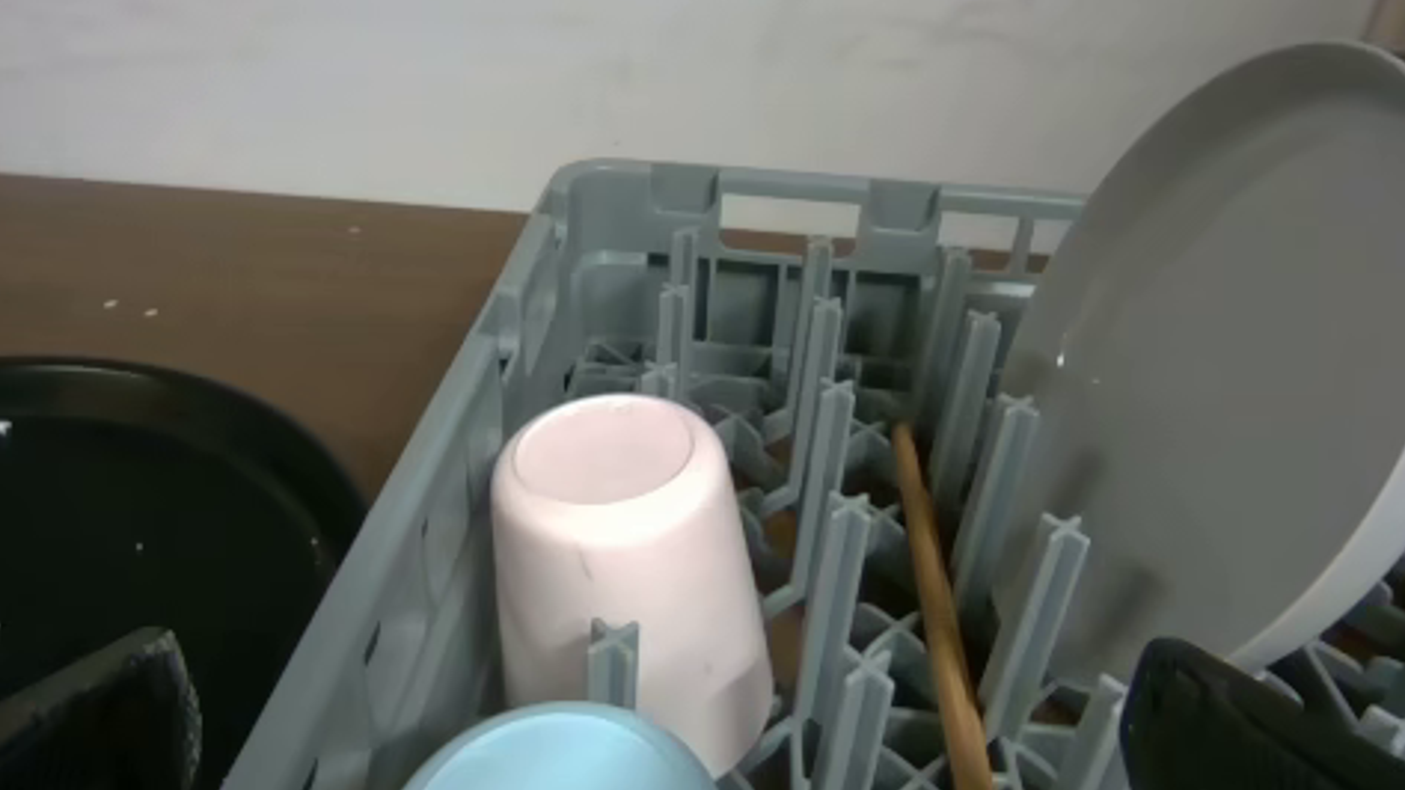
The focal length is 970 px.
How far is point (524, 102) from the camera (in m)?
0.605
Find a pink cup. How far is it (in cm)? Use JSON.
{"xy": [625, 542], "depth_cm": 21.4}
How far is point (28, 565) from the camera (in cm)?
33.5
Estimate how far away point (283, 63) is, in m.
0.608
